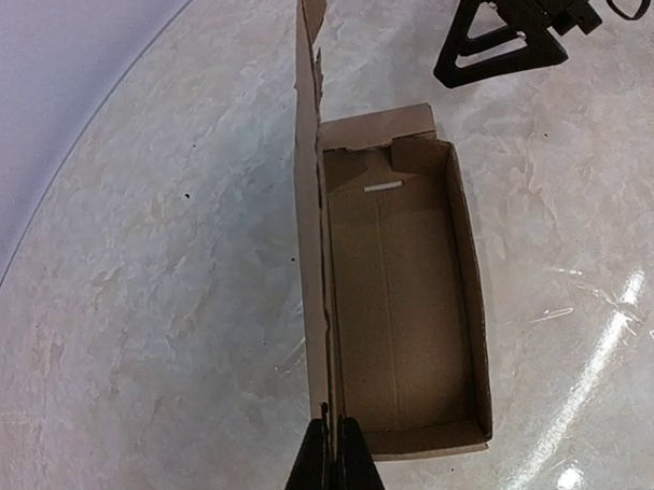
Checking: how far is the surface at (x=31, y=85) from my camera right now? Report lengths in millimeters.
357 millimeters

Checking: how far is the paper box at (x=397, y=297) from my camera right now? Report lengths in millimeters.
248 millimeters

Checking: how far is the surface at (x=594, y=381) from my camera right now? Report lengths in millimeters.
198 millimeters

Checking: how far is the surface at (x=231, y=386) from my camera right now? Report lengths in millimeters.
272 millimeters

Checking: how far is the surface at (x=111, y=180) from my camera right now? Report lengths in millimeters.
377 millimeters

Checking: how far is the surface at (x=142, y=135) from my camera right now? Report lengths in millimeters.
381 millimeters

